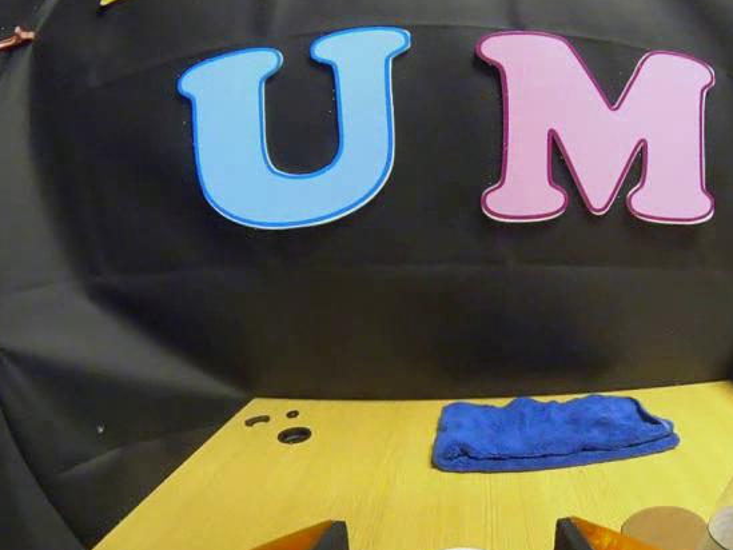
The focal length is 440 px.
### Say the depth of the wooden desk at [385, 485]. Round it. Answer in a sentence.
I'd say 0.46 m.

### Say the depth of the point at [337, 317]. Round it. Answer in a sentence.
I'd say 0.64 m.

### Say the depth of the point at [463, 325]. Round it. Answer in a sentence.
I'd say 0.60 m.

### Say the depth of the point at [399, 434]. Round it. Answer in a sentence.
I'd say 0.58 m.

### Say the depth of the folded blue towel at [554, 433]. Round it. Answer in a sentence.
I'd say 0.48 m.

### Say the depth of the point at [628, 306]. Round it. Answer in a sentence.
I'd say 0.55 m.

